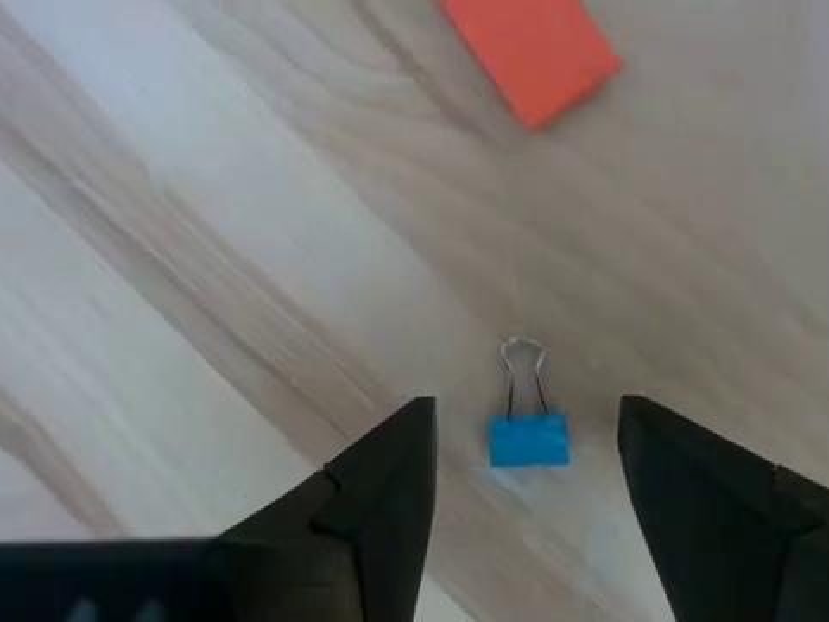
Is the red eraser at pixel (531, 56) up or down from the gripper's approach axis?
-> up
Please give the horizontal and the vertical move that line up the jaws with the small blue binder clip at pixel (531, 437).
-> 1 mm to the right; 4 mm down
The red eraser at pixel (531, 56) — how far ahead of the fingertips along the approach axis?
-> 10 mm
